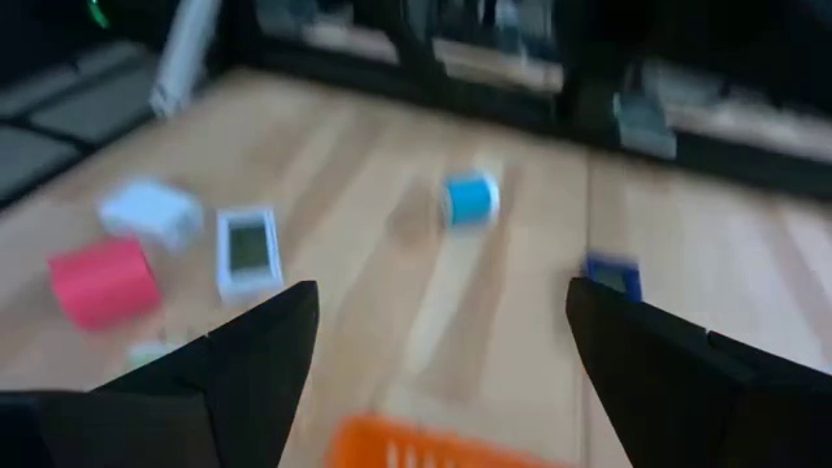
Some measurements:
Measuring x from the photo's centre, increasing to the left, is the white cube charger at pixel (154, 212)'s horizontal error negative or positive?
positive
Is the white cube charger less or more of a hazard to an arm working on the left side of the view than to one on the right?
more
